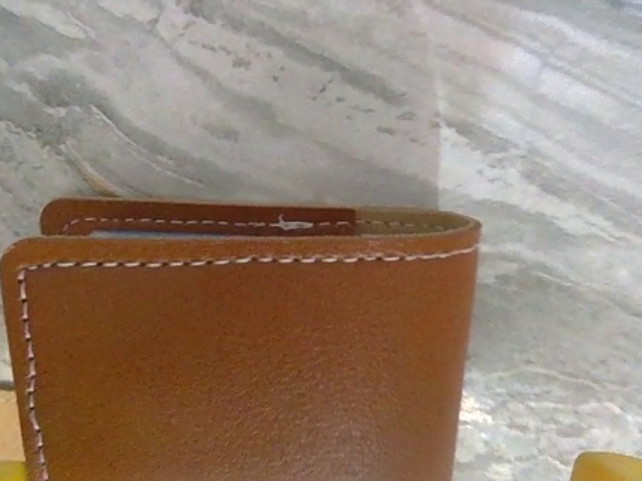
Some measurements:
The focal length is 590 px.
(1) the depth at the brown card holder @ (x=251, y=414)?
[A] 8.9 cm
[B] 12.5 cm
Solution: A
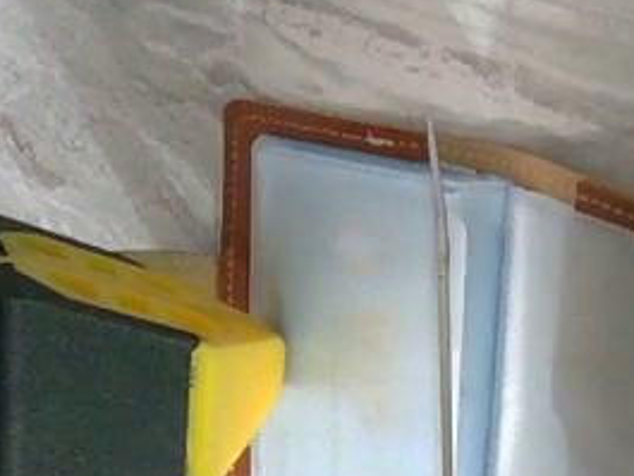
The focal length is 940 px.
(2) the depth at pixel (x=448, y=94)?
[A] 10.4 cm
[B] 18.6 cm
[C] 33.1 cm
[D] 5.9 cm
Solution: B
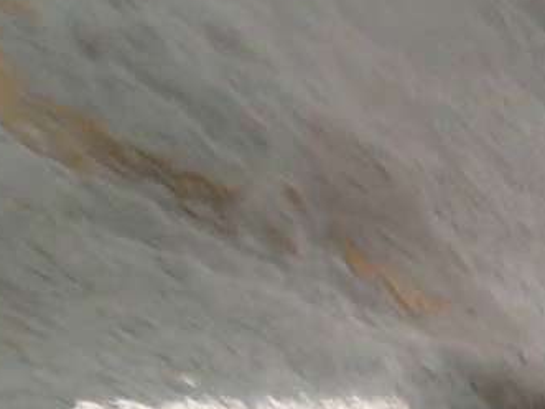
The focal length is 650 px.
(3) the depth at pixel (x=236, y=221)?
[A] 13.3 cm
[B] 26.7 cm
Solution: A
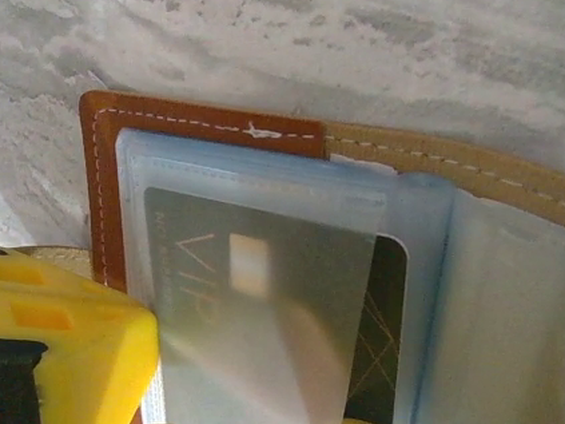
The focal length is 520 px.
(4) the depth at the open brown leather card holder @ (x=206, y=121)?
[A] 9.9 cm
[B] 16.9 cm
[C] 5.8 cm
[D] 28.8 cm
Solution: A
